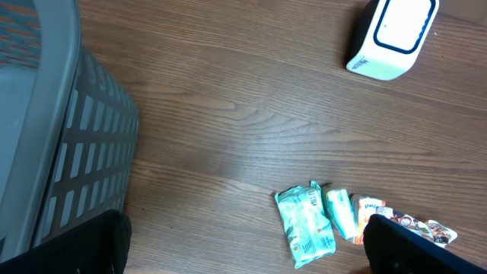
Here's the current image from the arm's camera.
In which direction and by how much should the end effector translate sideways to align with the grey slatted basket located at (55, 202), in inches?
4.8 inches to the left
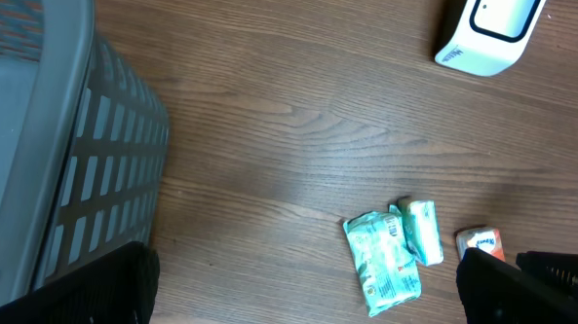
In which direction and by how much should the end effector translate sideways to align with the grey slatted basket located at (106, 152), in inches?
5.0 inches to the left
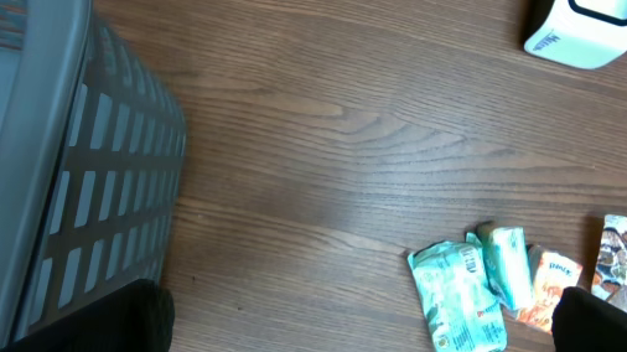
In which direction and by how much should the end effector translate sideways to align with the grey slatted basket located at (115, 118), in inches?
4.8 inches to the left
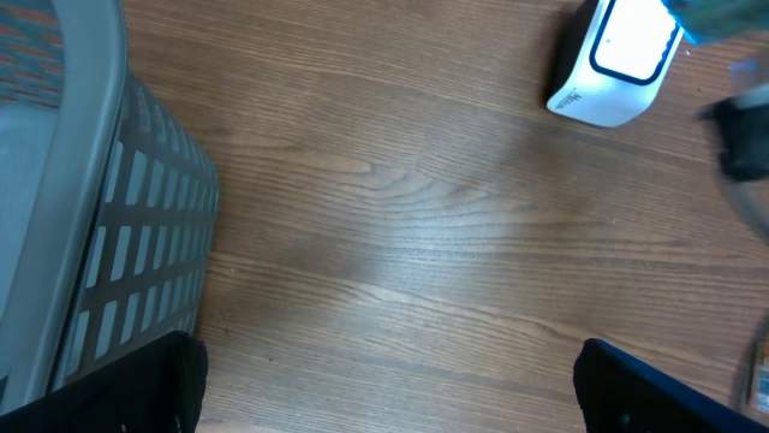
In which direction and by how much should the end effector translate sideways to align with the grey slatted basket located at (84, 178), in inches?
4.1 inches to the left
